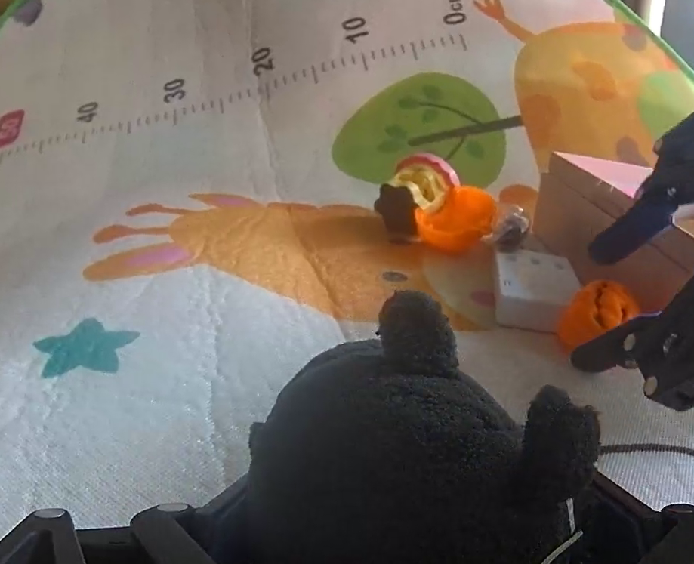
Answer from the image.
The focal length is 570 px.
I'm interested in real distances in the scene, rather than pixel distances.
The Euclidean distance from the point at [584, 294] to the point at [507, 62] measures 0.35 meters.
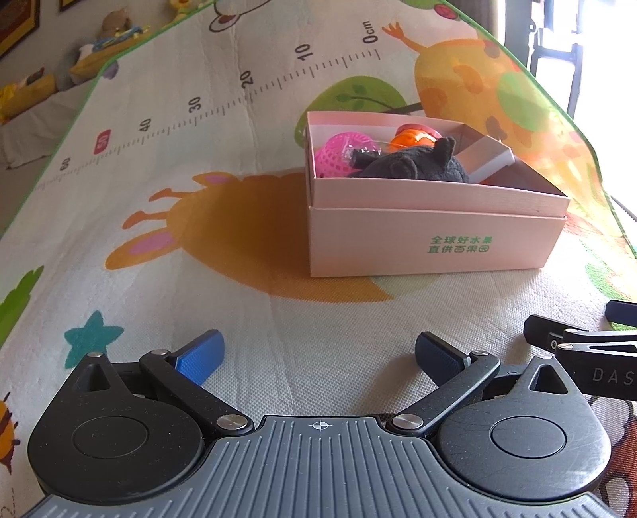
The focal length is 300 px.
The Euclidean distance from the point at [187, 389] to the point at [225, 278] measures 0.12 meters.
